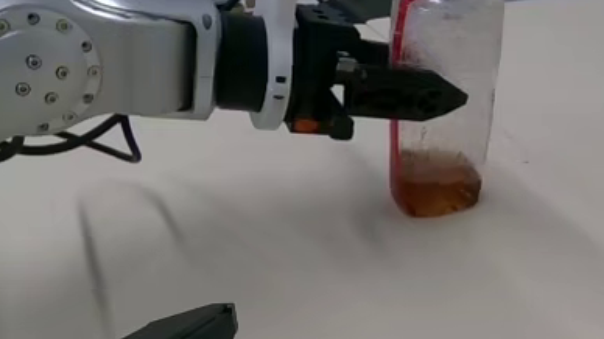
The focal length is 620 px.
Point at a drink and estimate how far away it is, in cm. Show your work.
Pixel: (436, 182)
Opposite edges: (391, 184), (480, 184)
Span in pixels = 480 − 391 = 89 px
Physical span ≈ 5.6 cm
Depth = focal length × physical span ÷ span in pixels = 620 × 5.6 ÷ 89 = 39.0 cm
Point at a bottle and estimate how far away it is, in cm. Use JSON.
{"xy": [449, 16], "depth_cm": 31.4}
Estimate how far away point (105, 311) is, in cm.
31.5
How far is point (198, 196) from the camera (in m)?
0.399
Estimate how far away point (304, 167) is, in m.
0.431
